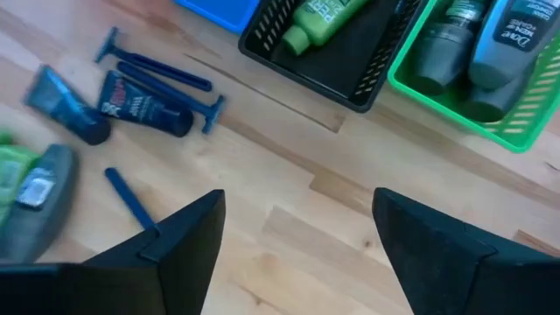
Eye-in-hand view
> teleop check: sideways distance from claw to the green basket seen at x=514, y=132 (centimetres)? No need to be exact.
right 17 cm
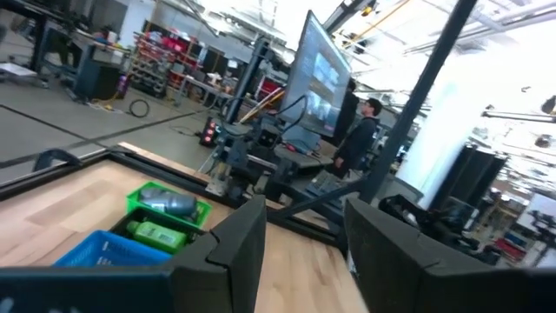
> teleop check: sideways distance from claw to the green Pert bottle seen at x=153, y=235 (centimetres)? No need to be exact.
left 23 cm
